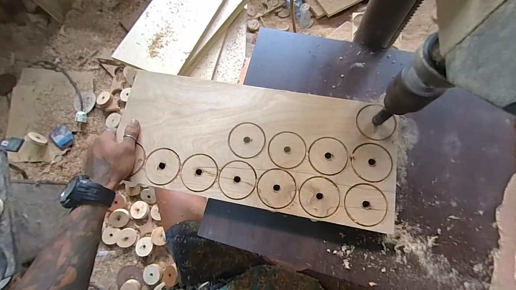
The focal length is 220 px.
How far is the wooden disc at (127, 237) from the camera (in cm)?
79.5
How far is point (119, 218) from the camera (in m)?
0.792
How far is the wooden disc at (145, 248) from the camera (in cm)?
78.5
